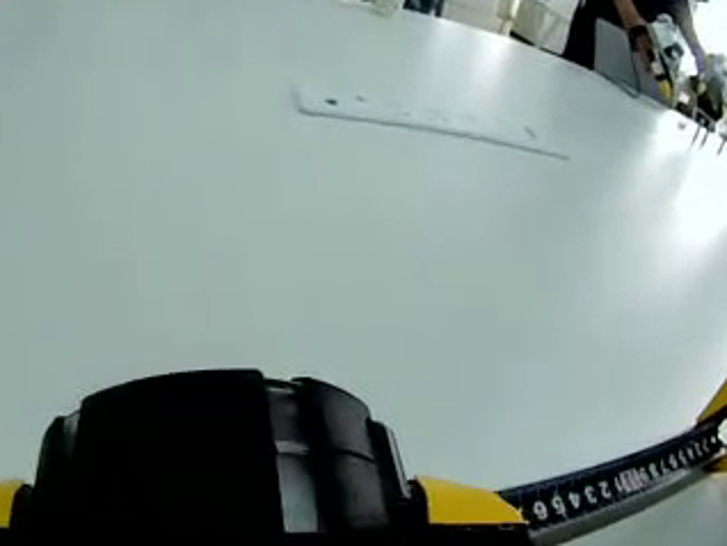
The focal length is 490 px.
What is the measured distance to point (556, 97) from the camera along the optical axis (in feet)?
2.446

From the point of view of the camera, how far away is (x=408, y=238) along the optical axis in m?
0.299

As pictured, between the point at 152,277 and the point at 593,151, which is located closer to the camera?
the point at 152,277

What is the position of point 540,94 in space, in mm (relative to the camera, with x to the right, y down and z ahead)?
(302, -277, 710)

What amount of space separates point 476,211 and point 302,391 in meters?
0.285

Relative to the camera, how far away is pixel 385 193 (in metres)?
0.332

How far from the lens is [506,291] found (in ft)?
0.946

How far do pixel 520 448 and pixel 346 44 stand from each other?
57.6cm

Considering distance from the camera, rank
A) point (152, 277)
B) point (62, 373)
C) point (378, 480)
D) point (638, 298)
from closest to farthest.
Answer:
point (378, 480)
point (62, 373)
point (152, 277)
point (638, 298)

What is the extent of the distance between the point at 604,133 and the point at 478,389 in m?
0.620

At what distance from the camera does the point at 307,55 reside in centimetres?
53.1

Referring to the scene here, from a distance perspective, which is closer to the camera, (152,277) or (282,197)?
(152,277)

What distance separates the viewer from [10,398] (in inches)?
5.84

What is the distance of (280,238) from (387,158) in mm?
146

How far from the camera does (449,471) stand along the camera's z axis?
188 mm

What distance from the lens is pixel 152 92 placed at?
368 mm

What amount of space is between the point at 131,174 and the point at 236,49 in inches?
11.86

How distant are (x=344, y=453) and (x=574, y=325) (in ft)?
0.794

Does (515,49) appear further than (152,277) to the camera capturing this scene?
Yes

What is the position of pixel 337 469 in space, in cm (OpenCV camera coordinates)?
(-0.3, 3.5, 8.2)

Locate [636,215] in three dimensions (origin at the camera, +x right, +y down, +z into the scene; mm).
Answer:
(302, -57, 460)

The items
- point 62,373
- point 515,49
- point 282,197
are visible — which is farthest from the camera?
point 515,49

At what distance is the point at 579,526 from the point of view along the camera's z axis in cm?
17.7
